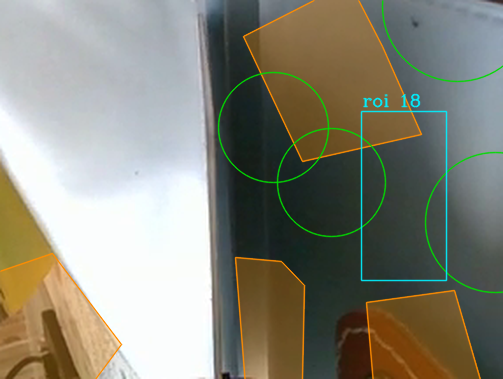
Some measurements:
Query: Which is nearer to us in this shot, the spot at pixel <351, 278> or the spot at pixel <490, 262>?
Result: The spot at pixel <490, 262>
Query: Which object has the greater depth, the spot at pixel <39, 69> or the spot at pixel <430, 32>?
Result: The spot at pixel <39, 69>
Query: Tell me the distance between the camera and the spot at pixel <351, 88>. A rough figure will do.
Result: 10 centimeters
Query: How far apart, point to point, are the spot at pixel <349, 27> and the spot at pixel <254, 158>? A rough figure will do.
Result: 4 centimeters
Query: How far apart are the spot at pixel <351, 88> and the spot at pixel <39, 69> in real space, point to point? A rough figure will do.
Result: 6 centimeters
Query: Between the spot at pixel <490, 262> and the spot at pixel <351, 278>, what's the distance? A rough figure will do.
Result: 3 centimeters
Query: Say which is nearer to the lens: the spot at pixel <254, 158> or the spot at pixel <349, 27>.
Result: The spot at pixel <349, 27>
